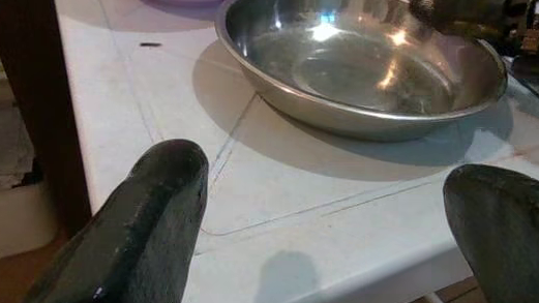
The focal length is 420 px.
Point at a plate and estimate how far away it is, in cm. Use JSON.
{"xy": [361, 63], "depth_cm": 27.7}
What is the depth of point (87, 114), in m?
0.203
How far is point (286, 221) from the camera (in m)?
0.170
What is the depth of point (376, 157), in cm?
21.0
